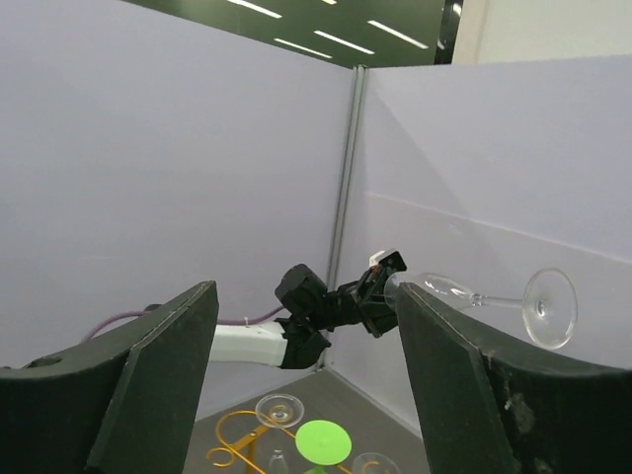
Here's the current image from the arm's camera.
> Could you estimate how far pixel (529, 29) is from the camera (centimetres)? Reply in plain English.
88.5 centimetres.
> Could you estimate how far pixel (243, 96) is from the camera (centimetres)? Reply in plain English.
89.6 centimetres.
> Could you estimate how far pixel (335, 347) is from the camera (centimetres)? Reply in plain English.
129.5 centimetres.
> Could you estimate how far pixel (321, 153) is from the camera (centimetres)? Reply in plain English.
110.4 centimetres.
